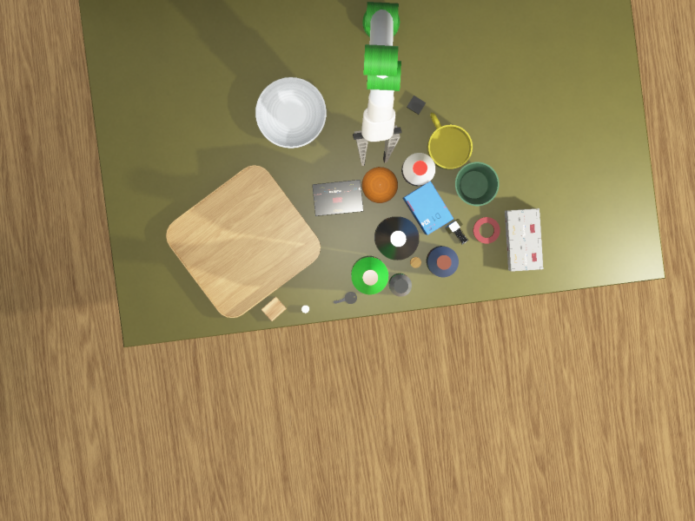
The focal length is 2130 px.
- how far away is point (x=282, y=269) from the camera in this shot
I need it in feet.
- 14.8 ft
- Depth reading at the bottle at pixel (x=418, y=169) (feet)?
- 14.1 ft
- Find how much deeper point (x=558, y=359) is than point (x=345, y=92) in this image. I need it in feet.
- 2.7 ft
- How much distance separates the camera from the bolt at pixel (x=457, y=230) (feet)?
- 14.8 ft
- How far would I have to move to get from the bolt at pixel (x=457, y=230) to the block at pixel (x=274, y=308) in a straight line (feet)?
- 1.4 ft
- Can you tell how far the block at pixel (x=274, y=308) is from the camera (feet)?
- 14.8 ft
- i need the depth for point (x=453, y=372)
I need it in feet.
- 17.5 ft
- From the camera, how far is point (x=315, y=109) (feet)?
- 14.8 ft
